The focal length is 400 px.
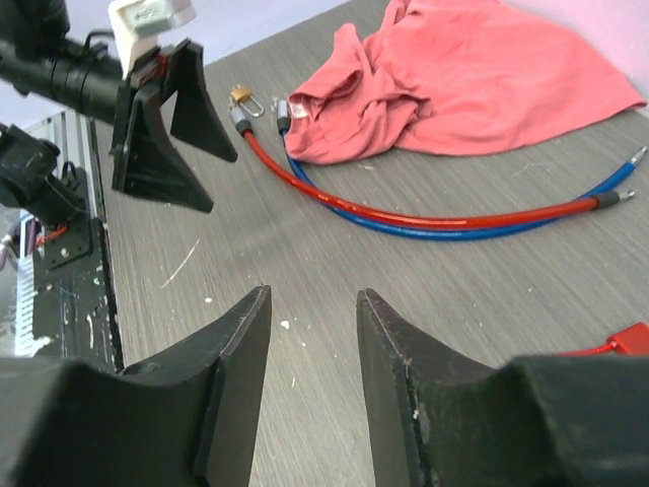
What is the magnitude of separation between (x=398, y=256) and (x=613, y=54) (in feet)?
1.333

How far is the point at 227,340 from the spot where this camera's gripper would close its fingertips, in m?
0.060

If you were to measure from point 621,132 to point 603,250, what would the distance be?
180 millimetres

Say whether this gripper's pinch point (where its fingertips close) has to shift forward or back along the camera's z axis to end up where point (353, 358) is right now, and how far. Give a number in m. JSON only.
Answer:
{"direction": "forward", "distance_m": 0.258}

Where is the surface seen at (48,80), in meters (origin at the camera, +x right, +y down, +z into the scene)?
(-0.225, -0.139, 0.327)

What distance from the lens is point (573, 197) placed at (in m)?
0.452

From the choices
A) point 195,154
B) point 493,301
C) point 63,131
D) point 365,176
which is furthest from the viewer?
point 63,131

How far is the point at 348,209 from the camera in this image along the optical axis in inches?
19.15

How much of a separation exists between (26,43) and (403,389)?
0.379 meters

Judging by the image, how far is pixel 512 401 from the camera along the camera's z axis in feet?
0.124

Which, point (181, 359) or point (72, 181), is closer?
point (181, 359)

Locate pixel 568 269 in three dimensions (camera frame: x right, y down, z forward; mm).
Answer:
(258, 22, 408)

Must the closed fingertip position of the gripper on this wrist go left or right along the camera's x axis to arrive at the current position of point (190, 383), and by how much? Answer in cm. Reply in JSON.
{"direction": "left", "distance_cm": 1.7}

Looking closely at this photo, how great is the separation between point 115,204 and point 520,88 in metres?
0.615

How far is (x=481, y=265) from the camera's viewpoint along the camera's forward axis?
0.432 meters

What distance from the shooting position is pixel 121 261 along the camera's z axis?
1.796 ft

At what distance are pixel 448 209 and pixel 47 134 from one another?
76.2cm

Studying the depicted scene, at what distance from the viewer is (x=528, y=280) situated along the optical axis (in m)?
0.411

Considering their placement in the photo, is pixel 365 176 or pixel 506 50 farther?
pixel 506 50

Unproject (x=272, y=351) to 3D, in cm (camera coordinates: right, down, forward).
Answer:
(-5.0, 11.2, 43.0)

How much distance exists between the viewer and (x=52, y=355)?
483 mm

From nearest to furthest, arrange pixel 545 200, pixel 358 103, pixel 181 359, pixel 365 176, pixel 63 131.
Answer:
1. pixel 181 359
2. pixel 545 200
3. pixel 365 176
4. pixel 358 103
5. pixel 63 131

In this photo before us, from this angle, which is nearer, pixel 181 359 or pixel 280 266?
pixel 181 359

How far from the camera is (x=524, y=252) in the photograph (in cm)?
42.9

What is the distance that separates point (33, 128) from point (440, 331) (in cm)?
85.7

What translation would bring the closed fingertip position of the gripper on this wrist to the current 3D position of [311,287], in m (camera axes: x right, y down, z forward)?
(-0.006, 0.028, 0.312)

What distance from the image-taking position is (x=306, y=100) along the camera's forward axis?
0.617 m
